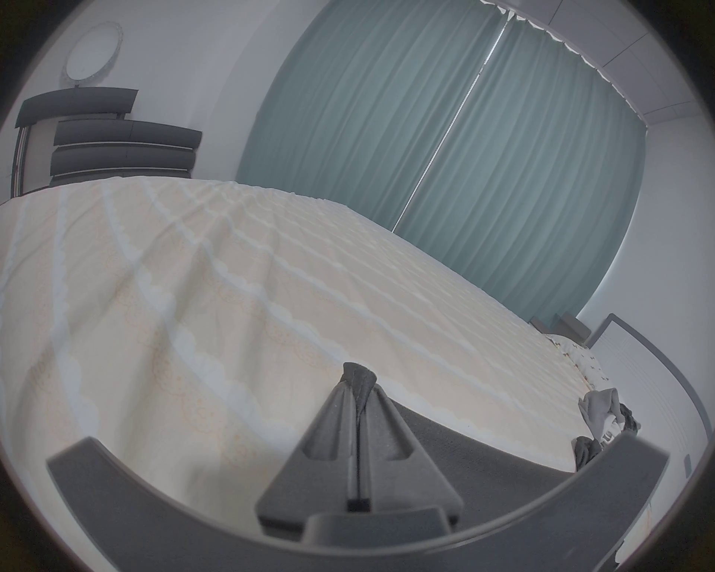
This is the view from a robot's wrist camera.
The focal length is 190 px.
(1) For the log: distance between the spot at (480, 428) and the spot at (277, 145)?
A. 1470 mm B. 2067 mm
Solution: B.
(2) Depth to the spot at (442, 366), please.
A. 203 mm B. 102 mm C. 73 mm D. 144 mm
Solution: A.
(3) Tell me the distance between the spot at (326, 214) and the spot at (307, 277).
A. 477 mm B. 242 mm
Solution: A.
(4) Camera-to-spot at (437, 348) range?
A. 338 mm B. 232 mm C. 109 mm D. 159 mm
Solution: B.
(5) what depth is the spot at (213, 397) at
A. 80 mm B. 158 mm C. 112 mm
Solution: A.
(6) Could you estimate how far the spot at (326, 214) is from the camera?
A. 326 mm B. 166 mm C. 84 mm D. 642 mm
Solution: D.
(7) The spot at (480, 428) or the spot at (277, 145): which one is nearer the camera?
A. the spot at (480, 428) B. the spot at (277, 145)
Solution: A.
